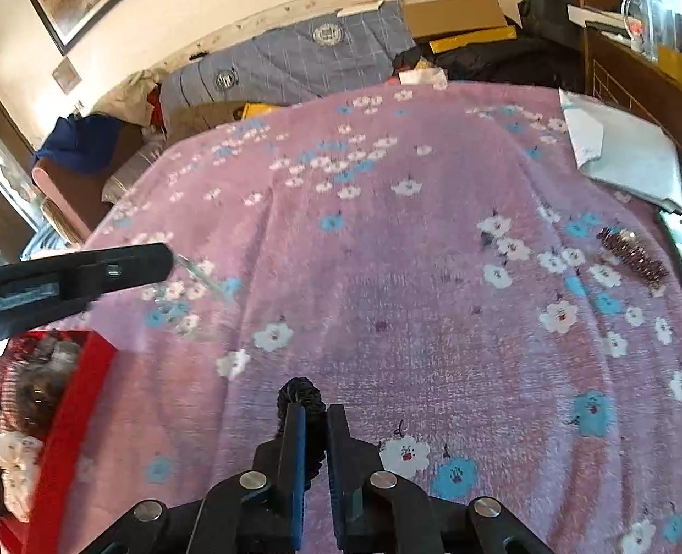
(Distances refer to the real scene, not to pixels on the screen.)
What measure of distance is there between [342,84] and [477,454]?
1484 mm

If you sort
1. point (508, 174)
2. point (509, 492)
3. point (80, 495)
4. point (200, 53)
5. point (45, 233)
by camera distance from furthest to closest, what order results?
point (45, 233), point (200, 53), point (508, 174), point (80, 495), point (509, 492)

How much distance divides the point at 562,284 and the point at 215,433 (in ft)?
0.821

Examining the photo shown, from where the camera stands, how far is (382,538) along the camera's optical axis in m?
0.058

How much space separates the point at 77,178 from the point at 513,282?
1913mm

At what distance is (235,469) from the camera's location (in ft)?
0.550

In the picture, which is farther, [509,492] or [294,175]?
[294,175]

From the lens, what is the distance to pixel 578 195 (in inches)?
9.62

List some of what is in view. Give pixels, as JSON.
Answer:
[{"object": "black bracelet", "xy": [299, 392]}]

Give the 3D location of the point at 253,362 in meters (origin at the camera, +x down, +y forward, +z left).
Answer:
(0.057, 0.216, 0.058)

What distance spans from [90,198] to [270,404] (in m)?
1.843

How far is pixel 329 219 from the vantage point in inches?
11.65

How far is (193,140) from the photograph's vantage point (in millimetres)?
598

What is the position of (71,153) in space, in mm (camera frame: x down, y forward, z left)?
(-687, 1208, 1302)

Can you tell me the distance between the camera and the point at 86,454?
19.2cm

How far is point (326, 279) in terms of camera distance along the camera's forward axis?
0.249m

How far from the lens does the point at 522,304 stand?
194 mm

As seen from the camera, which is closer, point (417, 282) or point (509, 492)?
point (509, 492)
